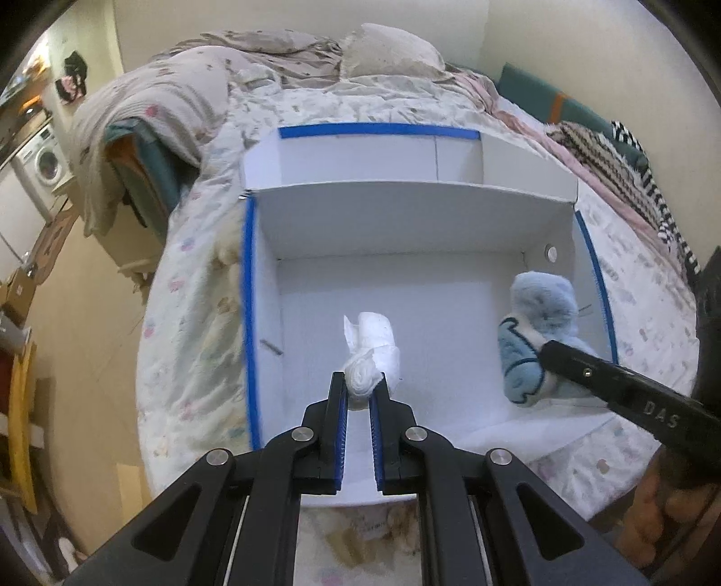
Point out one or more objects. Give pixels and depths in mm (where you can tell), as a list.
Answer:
- bed (189,269): 321 mm
- white box (266,252)
- washing machine (44,163)
- crumpled duvet (189,89)
- white rolled sock (372,356)
- pillow (387,50)

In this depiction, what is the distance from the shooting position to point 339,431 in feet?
0.271

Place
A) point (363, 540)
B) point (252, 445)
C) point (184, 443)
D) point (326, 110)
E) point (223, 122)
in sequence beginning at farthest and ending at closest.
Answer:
point (326, 110) > point (223, 122) > point (184, 443) > point (363, 540) > point (252, 445)

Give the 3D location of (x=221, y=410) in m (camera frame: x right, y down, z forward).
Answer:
(-0.145, 0.109, 0.254)

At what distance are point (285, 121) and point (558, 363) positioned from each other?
0.771 metres

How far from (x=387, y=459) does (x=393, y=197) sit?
0.199 meters

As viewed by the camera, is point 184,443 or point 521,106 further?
point 521,106

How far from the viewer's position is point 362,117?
0.582 meters

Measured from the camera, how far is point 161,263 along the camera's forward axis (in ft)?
1.066

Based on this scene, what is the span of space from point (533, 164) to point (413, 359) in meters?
0.301

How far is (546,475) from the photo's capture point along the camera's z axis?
0.740ft

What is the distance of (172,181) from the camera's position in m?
0.391

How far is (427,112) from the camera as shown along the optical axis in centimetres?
64.5

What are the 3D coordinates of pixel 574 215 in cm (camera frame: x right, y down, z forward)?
(23.7, -10.0, 22.3)

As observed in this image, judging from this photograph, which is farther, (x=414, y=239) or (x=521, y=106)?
(x=521, y=106)

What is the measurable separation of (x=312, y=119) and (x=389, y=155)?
38.4 cm

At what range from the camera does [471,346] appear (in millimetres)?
292

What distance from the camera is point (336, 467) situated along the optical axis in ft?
0.225
